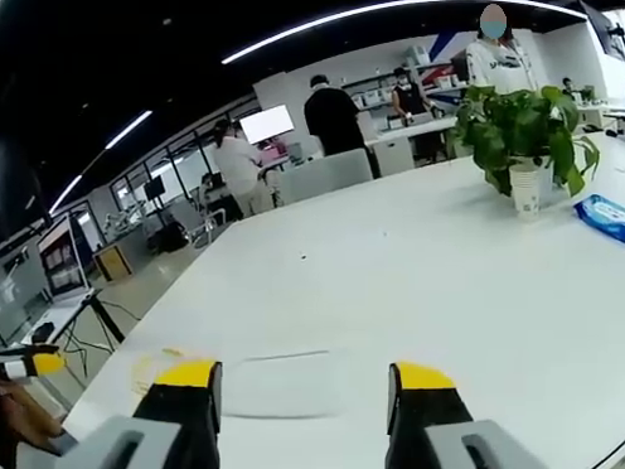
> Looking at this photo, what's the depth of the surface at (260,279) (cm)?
about 64 cm
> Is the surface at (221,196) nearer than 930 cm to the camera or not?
yes
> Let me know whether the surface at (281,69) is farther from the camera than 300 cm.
yes
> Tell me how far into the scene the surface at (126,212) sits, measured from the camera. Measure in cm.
about 439 cm
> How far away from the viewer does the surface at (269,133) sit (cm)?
about 266 cm
